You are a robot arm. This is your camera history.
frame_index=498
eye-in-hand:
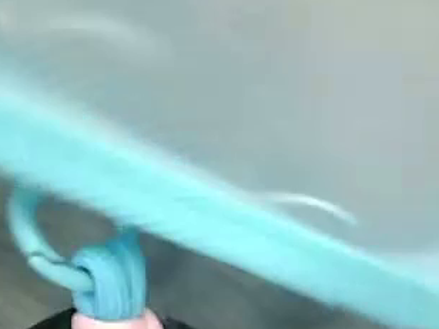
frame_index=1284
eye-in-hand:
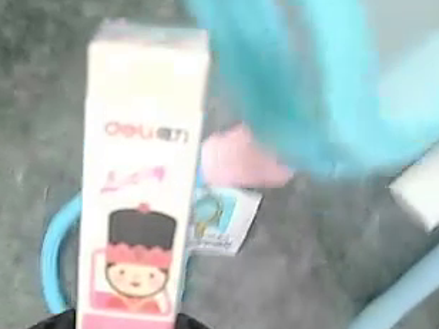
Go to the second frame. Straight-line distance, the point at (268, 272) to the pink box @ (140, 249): 12.5 cm.
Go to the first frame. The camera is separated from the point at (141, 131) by 11.6 cm.
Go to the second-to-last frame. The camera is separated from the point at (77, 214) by 11.7 cm.
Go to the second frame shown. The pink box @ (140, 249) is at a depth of 10.9 cm.
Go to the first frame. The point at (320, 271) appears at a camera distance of 12.7 cm.
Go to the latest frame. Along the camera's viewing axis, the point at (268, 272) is 22.8 cm out.
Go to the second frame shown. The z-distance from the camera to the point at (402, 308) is 23.2 cm.
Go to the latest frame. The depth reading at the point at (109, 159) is 10.1 cm.
